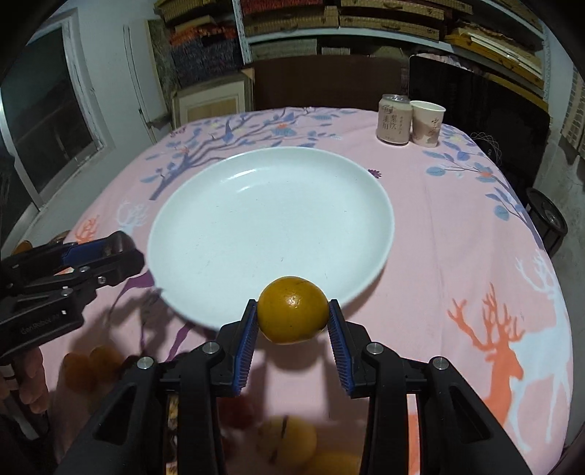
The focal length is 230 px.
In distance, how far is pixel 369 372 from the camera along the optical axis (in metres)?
0.065

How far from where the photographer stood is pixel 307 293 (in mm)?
108

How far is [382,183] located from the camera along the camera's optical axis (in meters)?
0.288

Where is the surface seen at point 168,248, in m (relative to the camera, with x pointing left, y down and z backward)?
(0.135, -0.001, -0.217)

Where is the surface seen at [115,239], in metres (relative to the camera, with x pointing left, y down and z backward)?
(0.133, -0.007, -0.129)

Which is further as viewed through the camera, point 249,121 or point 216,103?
point 216,103

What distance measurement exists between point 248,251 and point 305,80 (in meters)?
1.217

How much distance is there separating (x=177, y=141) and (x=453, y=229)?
63.3 centimetres

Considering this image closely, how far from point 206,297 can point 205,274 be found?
0.027m

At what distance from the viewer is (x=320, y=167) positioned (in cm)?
28.3

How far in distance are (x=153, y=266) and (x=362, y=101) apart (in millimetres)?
1267

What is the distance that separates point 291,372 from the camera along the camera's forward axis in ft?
0.495

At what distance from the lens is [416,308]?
6.60 inches

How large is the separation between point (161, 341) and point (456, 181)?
0.436 m

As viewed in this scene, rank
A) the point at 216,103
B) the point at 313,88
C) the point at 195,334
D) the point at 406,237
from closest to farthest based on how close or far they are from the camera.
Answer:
the point at 195,334
the point at 406,237
the point at 313,88
the point at 216,103

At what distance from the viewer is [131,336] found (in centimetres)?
17.5

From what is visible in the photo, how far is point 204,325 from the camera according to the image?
14.5 cm

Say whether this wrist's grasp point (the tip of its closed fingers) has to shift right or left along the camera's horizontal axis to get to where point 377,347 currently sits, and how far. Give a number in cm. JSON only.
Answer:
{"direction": "right", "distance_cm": 3.0}

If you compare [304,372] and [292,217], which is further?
[292,217]

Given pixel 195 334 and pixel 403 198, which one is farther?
pixel 403 198

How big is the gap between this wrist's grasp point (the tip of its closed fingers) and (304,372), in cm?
5.9

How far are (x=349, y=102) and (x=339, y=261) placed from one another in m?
1.190

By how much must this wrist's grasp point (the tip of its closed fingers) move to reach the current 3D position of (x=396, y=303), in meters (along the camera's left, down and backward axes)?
(-0.087, 0.010, -0.046)

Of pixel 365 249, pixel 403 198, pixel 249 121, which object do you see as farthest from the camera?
pixel 249 121

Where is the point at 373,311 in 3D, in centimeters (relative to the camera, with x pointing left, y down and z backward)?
(-6.6, 5.2, -17.4)

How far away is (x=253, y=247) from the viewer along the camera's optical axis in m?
0.226

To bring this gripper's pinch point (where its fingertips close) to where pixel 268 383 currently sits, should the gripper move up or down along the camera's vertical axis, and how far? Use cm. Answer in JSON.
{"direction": "down", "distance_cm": 6.4}
